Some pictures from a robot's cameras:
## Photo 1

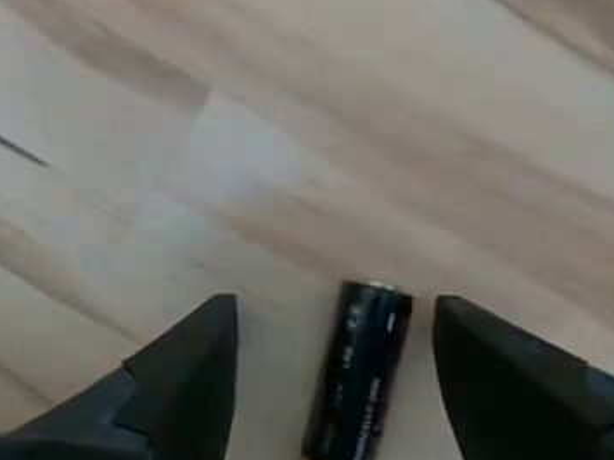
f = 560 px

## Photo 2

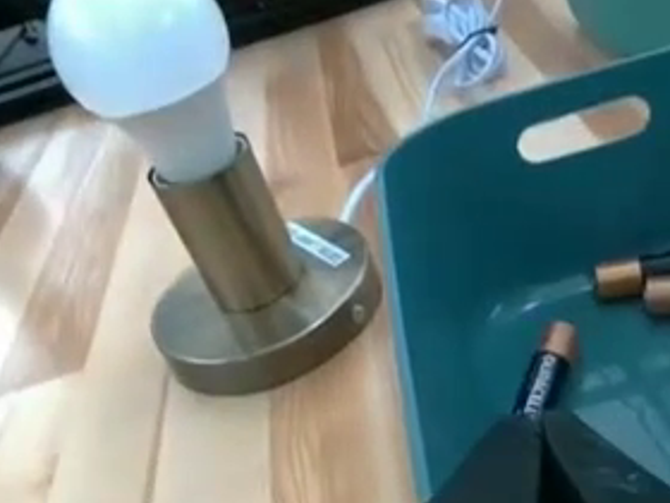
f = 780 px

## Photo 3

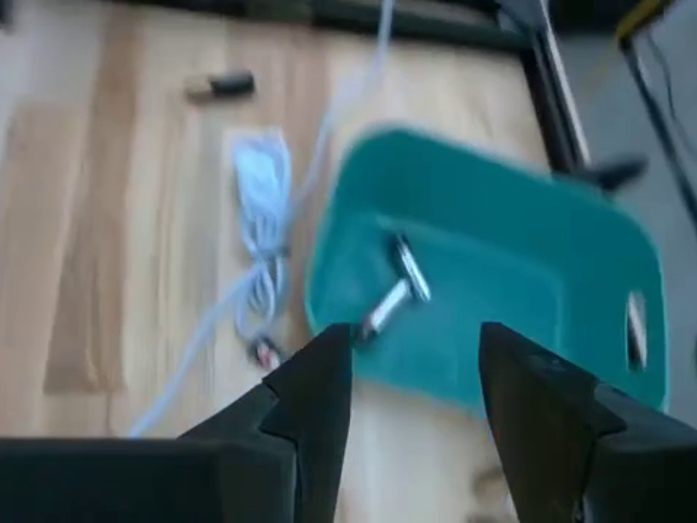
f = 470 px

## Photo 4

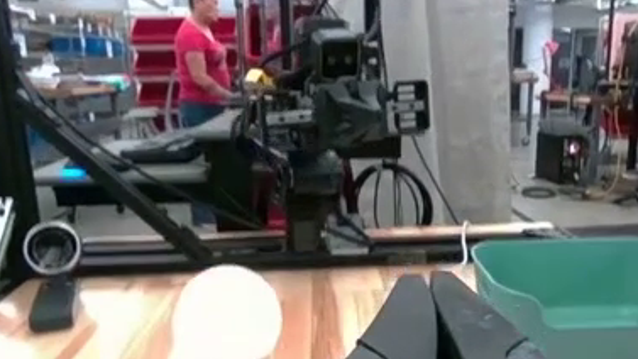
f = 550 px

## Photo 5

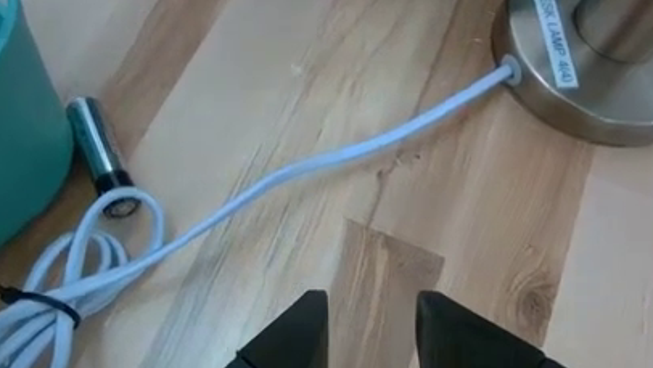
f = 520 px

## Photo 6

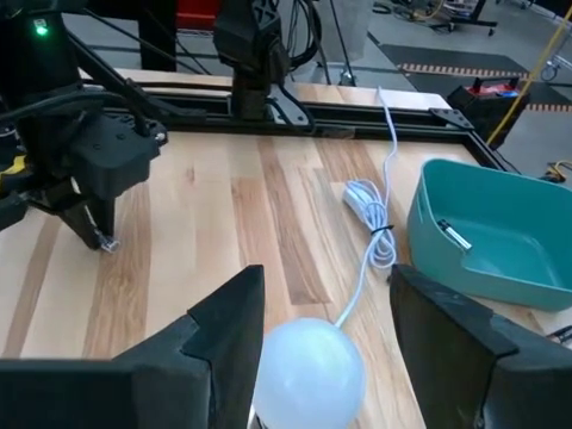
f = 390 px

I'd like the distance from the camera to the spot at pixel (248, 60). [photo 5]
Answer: Somewhere near 23.5 cm.
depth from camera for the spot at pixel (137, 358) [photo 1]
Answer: Maybe 7.6 cm.
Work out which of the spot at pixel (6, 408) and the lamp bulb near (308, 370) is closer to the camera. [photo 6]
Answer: The spot at pixel (6, 408) is closest.
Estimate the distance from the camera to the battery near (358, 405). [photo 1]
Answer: The camera is 10.3 cm from the battery near (358, 405).
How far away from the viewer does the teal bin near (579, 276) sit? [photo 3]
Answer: Looks like 32.8 cm.
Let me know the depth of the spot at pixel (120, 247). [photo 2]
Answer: I'd estimate 45.3 cm.
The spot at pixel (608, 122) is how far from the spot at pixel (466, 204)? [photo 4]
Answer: About 322.3 cm, straight-line.
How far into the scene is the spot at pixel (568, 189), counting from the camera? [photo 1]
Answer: Somewhere near 11.4 cm.
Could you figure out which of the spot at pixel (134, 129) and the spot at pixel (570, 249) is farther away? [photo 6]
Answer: The spot at pixel (570, 249) sits farther back.
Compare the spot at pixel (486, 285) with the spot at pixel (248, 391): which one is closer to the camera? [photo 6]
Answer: The spot at pixel (248, 391) is closer to the camera.
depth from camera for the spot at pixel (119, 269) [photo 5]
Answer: Roughly 17.3 cm.
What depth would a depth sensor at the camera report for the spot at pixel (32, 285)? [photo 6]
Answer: It's about 33.9 cm away.
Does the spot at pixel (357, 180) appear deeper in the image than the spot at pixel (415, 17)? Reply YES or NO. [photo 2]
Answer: NO.
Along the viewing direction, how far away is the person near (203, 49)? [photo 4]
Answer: Somewhere near 368.7 cm.
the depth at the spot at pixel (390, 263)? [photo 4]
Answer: Around 73.5 cm.
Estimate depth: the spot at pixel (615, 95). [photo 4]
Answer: Close to 465.6 cm.
